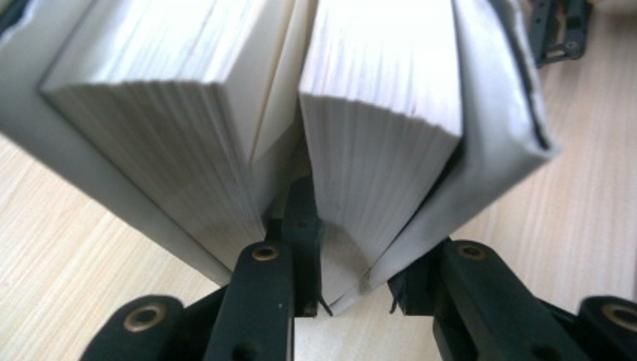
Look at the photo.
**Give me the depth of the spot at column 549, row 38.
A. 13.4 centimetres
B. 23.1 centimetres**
B. 23.1 centimetres

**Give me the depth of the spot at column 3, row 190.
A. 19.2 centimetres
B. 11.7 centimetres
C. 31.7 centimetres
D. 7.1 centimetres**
C. 31.7 centimetres

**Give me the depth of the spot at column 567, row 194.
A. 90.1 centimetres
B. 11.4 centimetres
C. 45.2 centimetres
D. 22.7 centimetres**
D. 22.7 centimetres

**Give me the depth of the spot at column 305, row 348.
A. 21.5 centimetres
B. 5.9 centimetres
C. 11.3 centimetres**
A. 21.5 centimetres

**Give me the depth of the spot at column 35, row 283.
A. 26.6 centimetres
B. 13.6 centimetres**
A. 26.6 centimetres

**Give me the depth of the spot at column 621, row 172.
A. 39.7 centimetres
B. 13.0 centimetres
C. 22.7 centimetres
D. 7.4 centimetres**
C. 22.7 centimetres

